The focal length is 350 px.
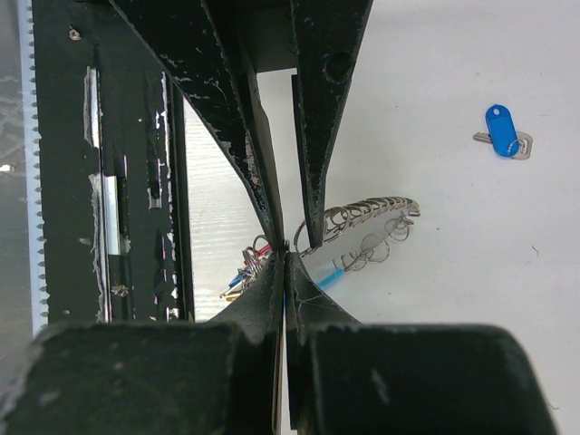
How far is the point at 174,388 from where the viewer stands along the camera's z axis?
0.031 m

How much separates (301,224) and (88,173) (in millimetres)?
192

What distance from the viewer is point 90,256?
1.000 ft

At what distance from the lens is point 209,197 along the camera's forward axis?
31.3 centimetres

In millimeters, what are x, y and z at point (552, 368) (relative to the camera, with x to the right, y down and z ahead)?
(232, 132, 310)

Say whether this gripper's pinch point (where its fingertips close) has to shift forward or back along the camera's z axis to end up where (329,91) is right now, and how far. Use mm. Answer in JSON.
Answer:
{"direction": "back", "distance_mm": 48}

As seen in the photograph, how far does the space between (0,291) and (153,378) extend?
367 mm

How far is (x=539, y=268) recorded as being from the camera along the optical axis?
12.32 inches

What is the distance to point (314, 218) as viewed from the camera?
0.138 meters

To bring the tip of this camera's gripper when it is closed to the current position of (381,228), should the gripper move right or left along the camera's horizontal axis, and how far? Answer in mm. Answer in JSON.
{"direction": "right", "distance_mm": 83}

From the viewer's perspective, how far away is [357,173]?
12.37 inches

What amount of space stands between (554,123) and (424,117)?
11.9cm

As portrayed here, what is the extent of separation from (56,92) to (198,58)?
0.295 metres

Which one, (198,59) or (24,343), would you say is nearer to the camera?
(198,59)

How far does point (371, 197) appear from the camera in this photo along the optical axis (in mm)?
313

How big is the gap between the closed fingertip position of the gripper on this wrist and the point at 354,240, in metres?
0.172

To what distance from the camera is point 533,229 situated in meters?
0.314

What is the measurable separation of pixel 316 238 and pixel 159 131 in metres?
0.227

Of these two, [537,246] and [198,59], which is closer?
[198,59]

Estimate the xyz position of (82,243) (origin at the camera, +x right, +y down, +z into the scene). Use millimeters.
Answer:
(-181, 21, 306)

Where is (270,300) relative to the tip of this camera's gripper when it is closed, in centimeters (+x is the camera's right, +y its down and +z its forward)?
(-0.3, 0.4, -5.7)

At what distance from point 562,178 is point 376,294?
19.9cm

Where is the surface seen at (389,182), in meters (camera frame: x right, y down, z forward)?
(0.088, -0.032, 0.314)

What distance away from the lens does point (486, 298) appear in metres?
0.311
